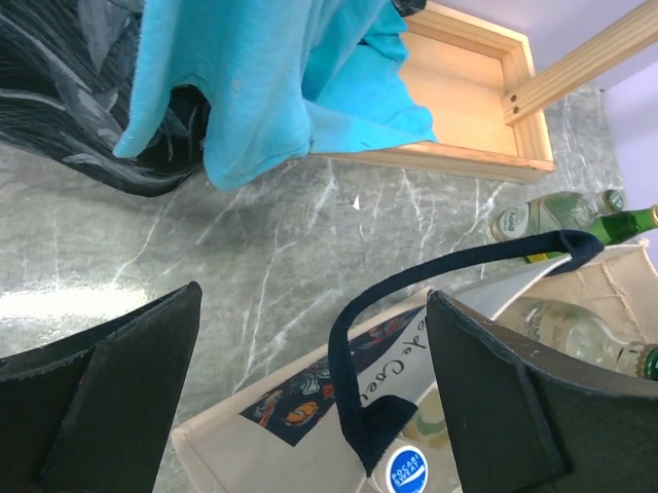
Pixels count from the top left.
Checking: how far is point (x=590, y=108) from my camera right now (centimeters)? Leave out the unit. 78.0
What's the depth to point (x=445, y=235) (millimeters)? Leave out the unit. 551
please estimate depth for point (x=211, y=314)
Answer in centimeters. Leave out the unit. 40.0
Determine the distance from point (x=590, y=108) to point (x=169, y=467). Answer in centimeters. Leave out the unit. 91.4
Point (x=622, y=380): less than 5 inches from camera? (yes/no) Yes.
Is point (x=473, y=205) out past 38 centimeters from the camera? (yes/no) Yes.
